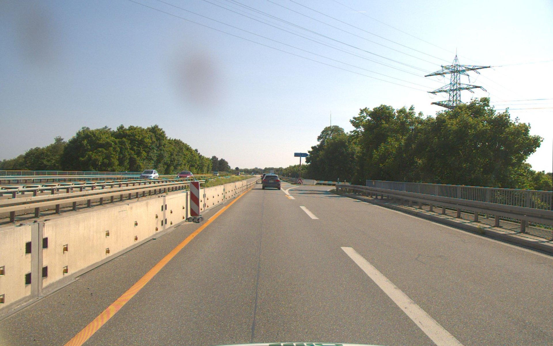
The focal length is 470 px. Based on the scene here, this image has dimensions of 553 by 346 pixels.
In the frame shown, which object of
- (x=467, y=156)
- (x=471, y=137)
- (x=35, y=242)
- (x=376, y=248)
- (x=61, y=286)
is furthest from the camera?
(x=467, y=156)

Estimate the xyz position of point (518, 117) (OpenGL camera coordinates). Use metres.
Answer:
(14.04, 2.97, -27.51)

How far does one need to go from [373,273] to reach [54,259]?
4.50 m

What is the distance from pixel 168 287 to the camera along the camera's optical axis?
20.1 feet

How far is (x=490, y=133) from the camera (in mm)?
26202

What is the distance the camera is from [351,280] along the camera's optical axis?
6695mm

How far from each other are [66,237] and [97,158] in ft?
226

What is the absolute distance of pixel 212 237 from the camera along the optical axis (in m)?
10.8

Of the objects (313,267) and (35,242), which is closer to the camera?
(35,242)

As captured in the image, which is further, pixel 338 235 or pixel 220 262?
pixel 338 235

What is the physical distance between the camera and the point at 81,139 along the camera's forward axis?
7609 cm

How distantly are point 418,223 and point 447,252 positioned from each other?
17.7 feet

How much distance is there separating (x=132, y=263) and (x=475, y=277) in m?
5.45

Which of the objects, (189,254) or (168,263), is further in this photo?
(189,254)

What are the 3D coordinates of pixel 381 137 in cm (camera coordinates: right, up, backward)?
(909, 283, -4193)

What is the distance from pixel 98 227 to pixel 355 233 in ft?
21.8

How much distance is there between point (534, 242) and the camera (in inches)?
394

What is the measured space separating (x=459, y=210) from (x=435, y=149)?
858 cm

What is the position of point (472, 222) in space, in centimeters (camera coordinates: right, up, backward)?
(577, -151, -1404)

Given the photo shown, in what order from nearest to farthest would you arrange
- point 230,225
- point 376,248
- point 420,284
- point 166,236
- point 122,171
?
point 420,284, point 376,248, point 166,236, point 230,225, point 122,171

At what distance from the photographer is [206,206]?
17.5 m

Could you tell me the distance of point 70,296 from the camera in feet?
18.9

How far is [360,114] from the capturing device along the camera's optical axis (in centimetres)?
5224
